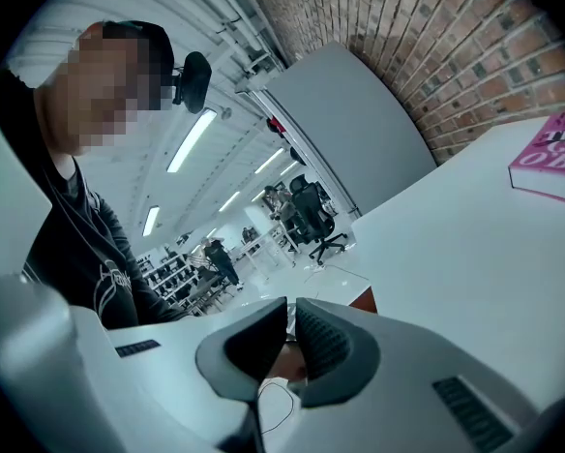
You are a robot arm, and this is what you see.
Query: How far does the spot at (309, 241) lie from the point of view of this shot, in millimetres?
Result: 2029 mm
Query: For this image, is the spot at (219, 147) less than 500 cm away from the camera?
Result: yep
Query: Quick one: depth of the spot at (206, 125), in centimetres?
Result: 170.1 cm
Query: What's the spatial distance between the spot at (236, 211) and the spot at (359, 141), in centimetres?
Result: 359.9 cm
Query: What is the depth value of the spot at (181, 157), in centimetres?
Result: 193.1 cm
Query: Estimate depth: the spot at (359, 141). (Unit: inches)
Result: 23.4 in
